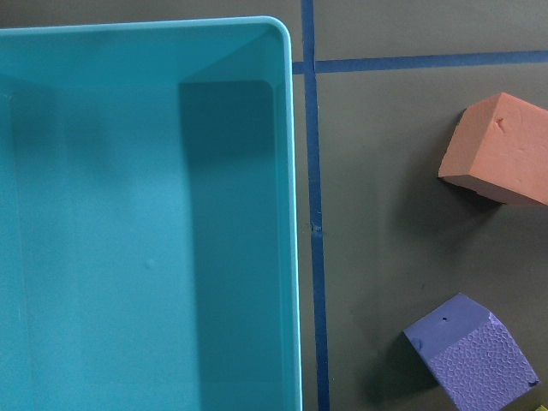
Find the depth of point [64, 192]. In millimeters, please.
343 millimeters.
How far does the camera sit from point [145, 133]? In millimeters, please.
339 millimeters.
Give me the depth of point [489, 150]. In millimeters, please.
282 millimeters.
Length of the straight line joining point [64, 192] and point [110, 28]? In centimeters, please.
16.1 centimeters.
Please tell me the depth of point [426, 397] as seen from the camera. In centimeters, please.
35.1 centimeters.
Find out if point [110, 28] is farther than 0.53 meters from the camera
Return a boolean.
False
